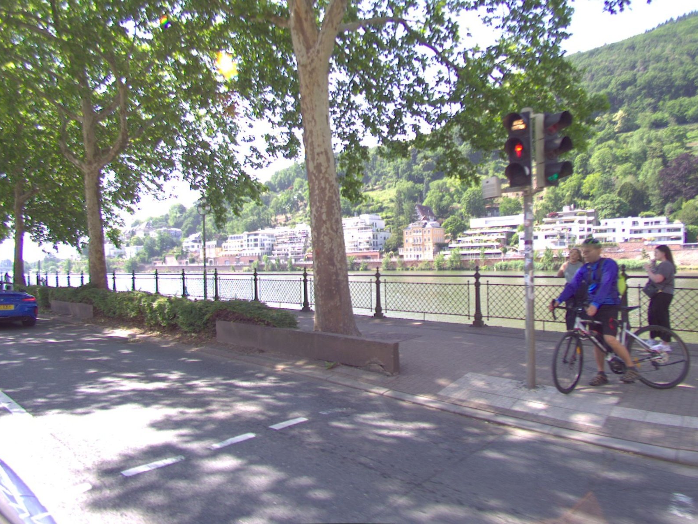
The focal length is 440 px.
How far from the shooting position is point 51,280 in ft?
101

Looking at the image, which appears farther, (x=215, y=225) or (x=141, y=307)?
(x=215, y=225)

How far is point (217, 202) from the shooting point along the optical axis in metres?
19.7

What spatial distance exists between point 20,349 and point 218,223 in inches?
407

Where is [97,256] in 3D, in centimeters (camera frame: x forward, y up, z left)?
(1583, 19, 913)

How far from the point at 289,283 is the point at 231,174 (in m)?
8.95

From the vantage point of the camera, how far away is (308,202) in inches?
323

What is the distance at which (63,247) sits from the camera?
3454 centimetres

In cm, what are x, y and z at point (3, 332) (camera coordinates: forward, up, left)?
(1169, -182, 922)

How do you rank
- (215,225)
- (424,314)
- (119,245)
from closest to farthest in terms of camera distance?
(424,314), (215,225), (119,245)

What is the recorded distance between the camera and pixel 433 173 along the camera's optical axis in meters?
11.3

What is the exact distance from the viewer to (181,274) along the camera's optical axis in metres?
18.1

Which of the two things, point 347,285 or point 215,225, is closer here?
point 347,285

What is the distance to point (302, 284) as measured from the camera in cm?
1335

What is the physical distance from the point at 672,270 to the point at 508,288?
2.96m

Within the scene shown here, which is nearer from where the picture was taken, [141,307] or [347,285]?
[347,285]

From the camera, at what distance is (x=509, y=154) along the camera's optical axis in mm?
4957

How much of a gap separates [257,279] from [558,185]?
1134 cm

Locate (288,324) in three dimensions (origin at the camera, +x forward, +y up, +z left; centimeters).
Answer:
(774, -108, 108)

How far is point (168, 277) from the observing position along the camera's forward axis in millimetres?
18977

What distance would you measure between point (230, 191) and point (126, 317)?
23.4 feet

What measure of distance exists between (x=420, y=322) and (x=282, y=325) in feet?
13.9

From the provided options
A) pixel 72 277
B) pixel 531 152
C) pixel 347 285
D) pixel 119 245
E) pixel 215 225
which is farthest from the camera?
pixel 119 245
